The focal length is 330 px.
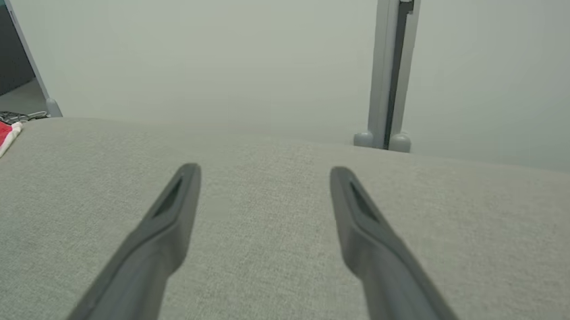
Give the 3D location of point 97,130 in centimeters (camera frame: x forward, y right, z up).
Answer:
(49.8, -29.2, 4.6)

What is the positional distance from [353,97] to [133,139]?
410 mm

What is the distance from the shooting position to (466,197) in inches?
11.97

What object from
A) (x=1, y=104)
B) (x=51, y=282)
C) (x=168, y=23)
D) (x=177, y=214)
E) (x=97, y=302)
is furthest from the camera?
(x=1, y=104)

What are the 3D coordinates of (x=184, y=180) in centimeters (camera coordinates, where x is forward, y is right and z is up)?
(9.6, -3.0, -0.6)

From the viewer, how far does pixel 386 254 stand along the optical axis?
75mm

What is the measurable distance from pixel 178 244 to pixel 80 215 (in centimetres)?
27.6

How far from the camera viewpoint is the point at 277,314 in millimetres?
209

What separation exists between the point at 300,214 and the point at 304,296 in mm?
81

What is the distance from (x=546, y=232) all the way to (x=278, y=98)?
53.5 cm

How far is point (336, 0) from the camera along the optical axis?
57.1cm

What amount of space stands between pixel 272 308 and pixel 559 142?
0.60 meters

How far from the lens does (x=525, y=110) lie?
0.56m

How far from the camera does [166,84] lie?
2.629 ft

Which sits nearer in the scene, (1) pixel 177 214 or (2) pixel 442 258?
(1) pixel 177 214

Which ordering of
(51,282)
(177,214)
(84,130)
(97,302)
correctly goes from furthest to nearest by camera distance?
(84,130) > (51,282) > (177,214) > (97,302)

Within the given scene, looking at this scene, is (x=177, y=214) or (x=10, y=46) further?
(x=10, y=46)

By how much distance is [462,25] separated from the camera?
1.727ft

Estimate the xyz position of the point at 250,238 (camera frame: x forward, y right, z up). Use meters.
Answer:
(0.265, -0.028, -0.063)

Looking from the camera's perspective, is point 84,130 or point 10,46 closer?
point 84,130

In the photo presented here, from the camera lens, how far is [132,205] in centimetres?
31.1

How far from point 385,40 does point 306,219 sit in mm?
426

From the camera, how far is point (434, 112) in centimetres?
61.7
